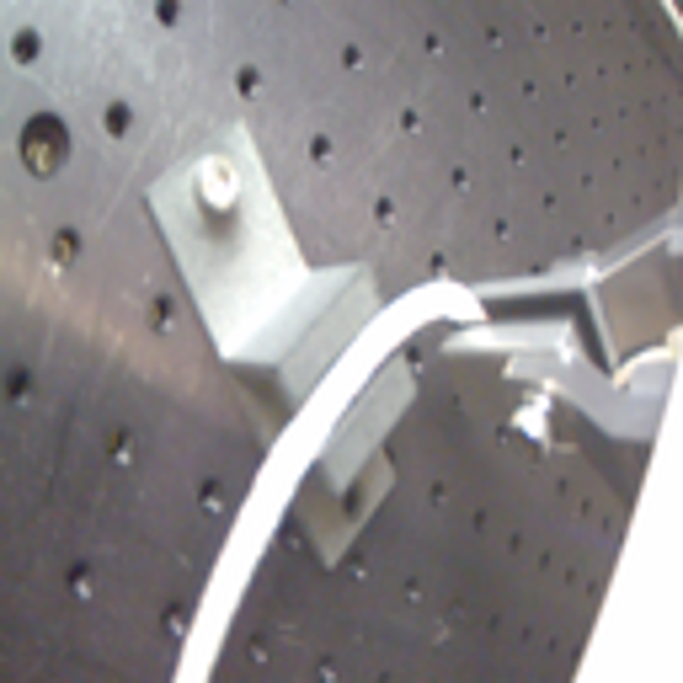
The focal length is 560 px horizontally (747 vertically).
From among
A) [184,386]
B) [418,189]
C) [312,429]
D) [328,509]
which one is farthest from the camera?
[418,189]

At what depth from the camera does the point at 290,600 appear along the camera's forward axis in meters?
0.145

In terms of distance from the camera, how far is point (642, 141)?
0.903 feet

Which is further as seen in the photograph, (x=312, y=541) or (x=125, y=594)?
(x=312, y=541)

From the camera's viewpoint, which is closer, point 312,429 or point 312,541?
point 312,429

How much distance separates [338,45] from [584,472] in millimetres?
172

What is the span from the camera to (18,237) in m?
0.104

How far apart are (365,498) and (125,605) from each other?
69mm

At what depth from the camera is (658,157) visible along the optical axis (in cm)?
29.0

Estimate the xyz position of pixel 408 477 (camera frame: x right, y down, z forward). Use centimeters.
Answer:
(1.9, 3.0, 17.0)

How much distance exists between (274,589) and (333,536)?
1.9 centimetres

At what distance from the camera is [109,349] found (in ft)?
0.382

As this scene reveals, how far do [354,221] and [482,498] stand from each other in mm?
88

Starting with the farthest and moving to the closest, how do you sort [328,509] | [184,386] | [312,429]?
[328,509] > [184,386] > [312,429]

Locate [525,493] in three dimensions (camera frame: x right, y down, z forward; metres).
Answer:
(0.069, 0.043, 0.207)

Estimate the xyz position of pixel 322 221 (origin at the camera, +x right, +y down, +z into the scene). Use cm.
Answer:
(-0.6, -2.5, 15.0)

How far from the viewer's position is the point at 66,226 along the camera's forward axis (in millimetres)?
111

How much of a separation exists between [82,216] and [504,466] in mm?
154

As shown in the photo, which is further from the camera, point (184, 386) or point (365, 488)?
point (365, 488)

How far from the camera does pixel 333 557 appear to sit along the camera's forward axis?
5.90 inches

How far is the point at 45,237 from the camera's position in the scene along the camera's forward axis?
0.352 ft

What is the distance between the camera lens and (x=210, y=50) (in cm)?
12.9
